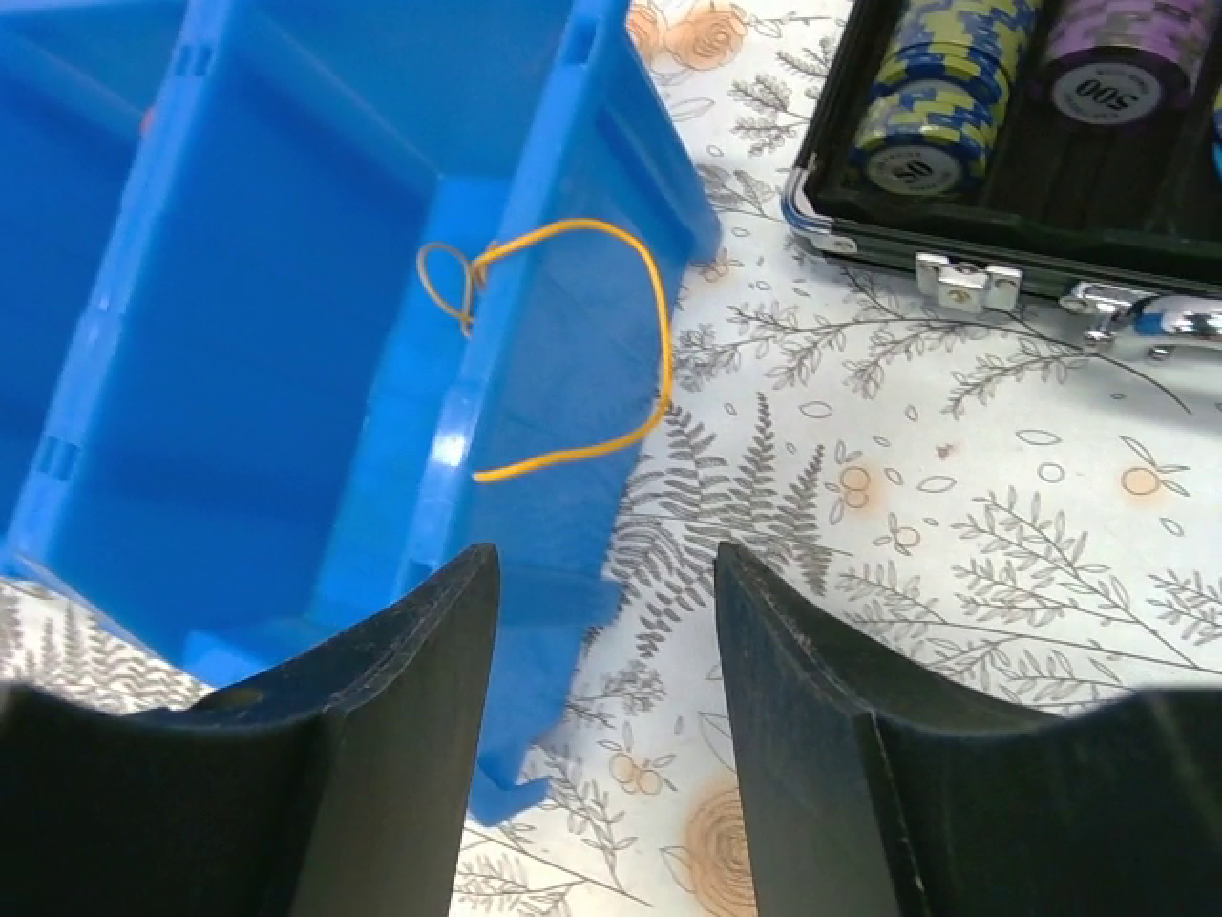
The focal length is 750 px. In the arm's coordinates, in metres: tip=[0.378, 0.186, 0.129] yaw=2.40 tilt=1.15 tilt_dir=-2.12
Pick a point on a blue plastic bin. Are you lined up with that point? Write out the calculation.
Blue plastic bin: pixel (83, 65)
Where the gripper would land, going straight down: (745, 599)
Error right in the picture ≈ -0.260 m
Error up in the picture ≈ 0.230 m
Picture right, in the arm's axes = (cos(yaw), sin(yaw)) = (cos(2.40), sin(2.40)) = (-0.737, 0.675)
Picture up, in the arm's axes = (-sin(yaw), cos(yaw)) = (-0.675, -0.737)
Move = error right · picture right + error up · picture up = -0.260 · (-0.737, 0.675) + 0.230 · (-0.675, -0.737) = (0.036, -0.345) m
Target = tip + move = (0.378, 0.186) + (0.036, -0.345) = (0.414, -0.159) m
Length of the move = √(0.036² + (-0.345)²) = 0.347 m
Lined up (within 0.02 m)? 0.347 ≥ 0.02, so no
